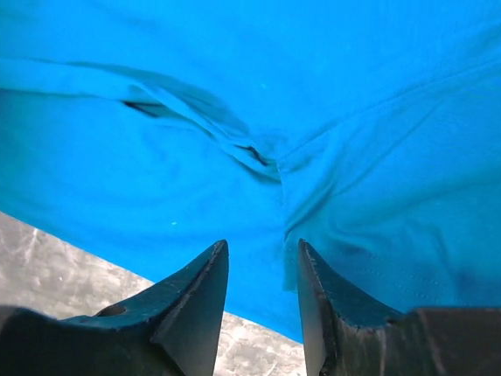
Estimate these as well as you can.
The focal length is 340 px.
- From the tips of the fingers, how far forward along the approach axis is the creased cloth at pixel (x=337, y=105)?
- Around 7.1 centimetres.
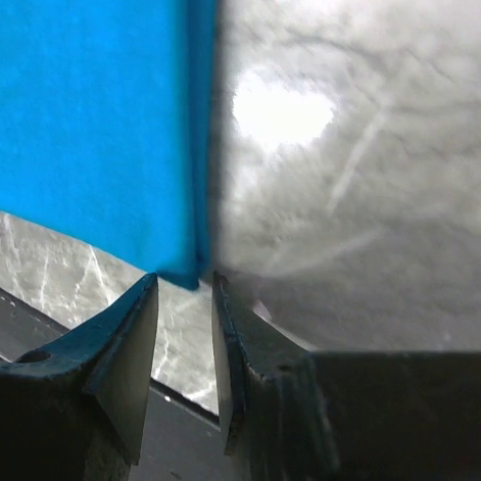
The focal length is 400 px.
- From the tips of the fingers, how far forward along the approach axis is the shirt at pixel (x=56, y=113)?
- Around 4.1 centimetres.
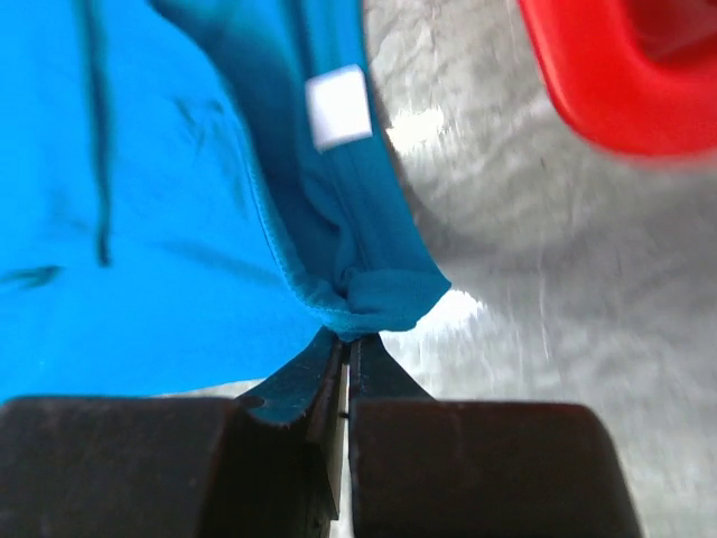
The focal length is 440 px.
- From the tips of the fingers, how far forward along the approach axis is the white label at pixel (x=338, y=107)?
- Around 7.1 centimetres.
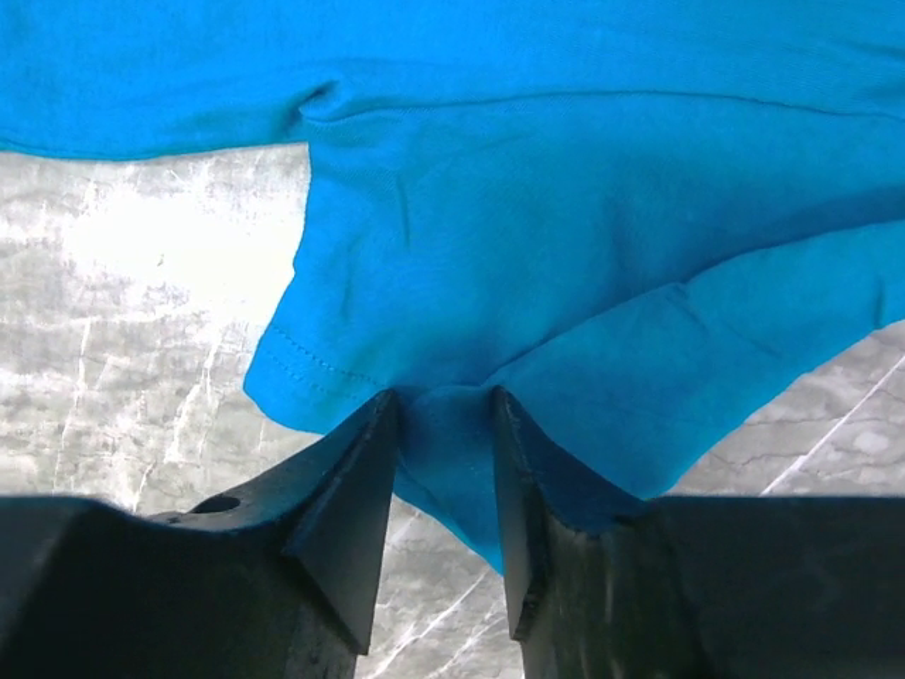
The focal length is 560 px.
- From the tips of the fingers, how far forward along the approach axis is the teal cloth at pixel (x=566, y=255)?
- Around 2.2 centimetres.
